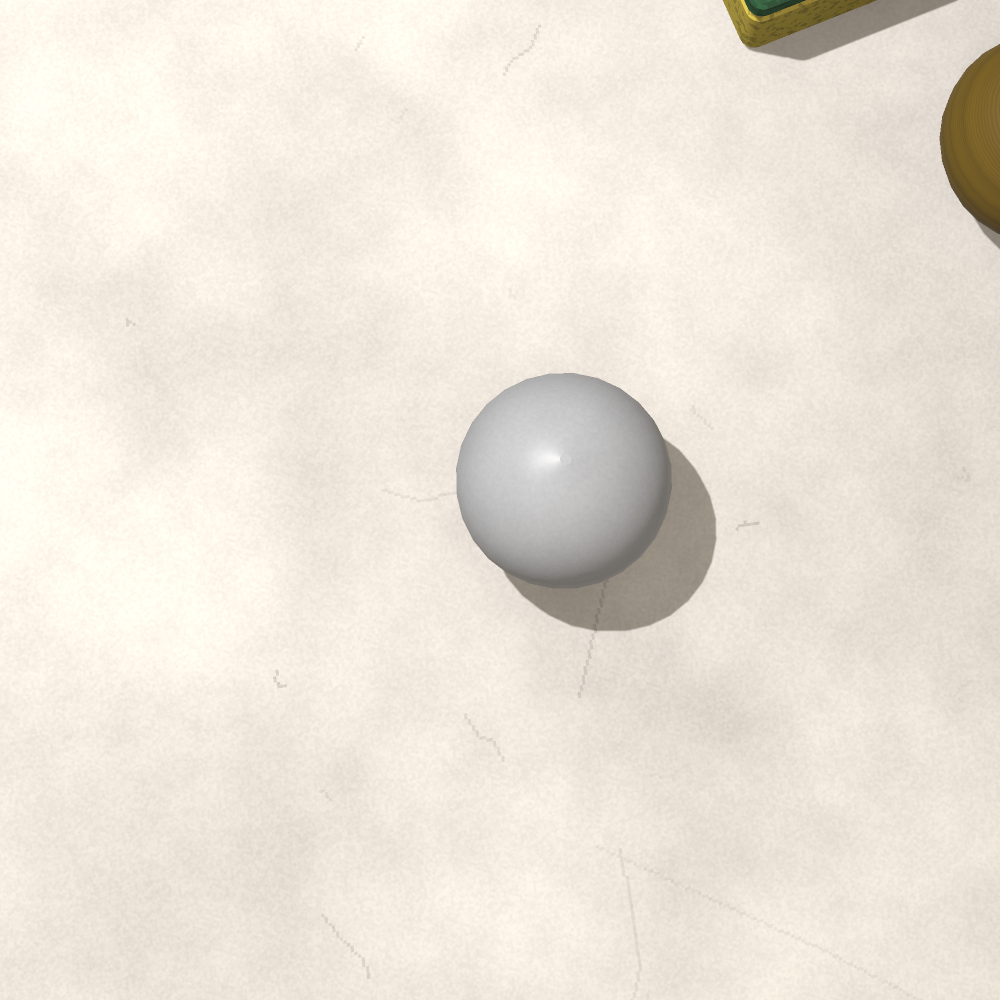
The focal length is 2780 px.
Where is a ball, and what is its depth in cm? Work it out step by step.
Position in the image: (563, 480)
Opposite edges: (456, 481), (671, 481)
Size in the image = 671 − 456 = 215 px
Physical size ≈ 4.2 cm
Depth = focal length × physical size / size in the image = 2780 × 4.2 / 215 = 54.3 cm
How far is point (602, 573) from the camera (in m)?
0.542
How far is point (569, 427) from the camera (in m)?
0.532
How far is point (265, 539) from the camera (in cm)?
57.1
